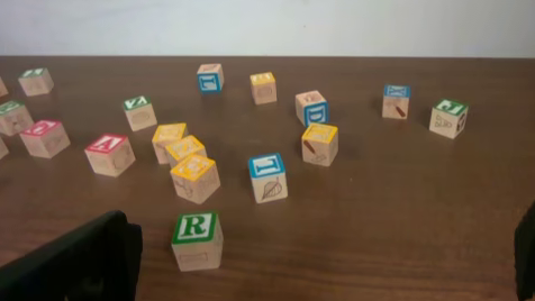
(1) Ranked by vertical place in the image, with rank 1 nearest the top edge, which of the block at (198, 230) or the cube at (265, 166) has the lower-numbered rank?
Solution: the cube
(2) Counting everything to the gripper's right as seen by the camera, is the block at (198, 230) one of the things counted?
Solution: no
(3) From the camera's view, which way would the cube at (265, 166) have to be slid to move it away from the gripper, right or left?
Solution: left
